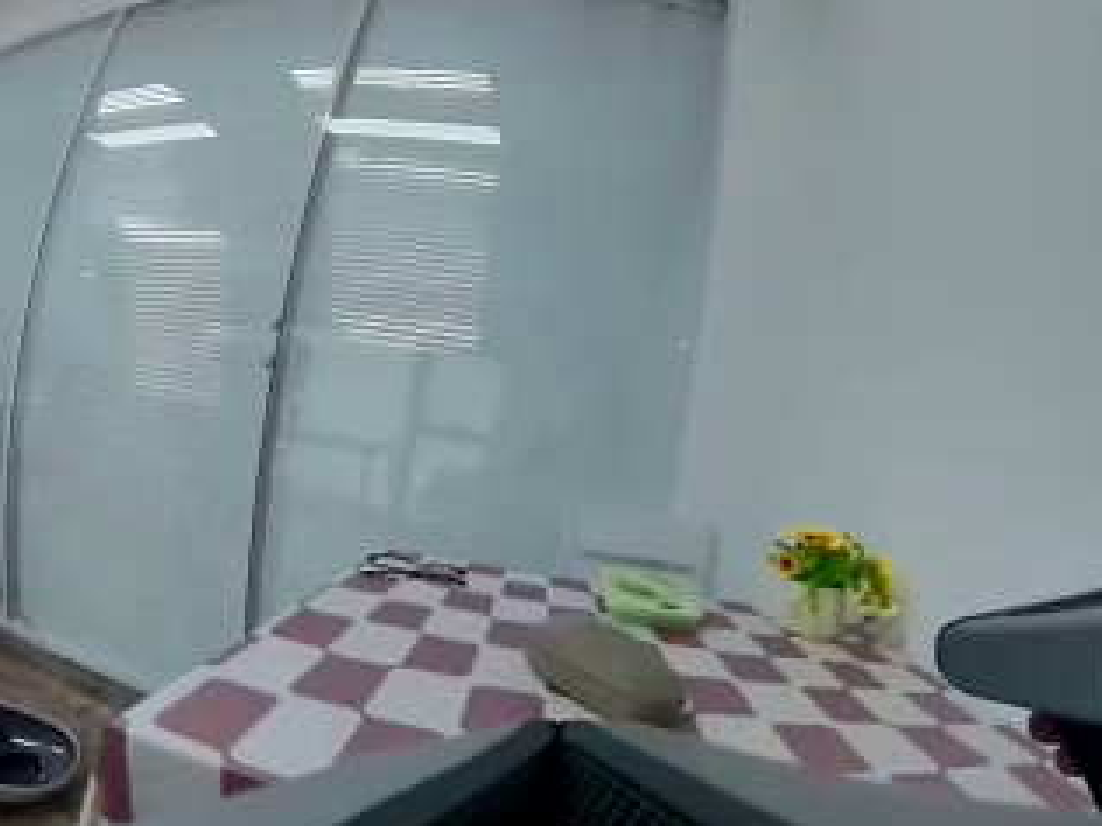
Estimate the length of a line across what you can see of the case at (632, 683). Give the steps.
Real size ~ 15.8 cm
Opposite edges: (531, 628), (688, 713)
Apparent size = sqrt((688 - 531)**2 + (713 - 628)**2) = 179 px
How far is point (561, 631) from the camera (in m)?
0.47
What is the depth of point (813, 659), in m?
0.61
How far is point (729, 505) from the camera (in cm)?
126.7
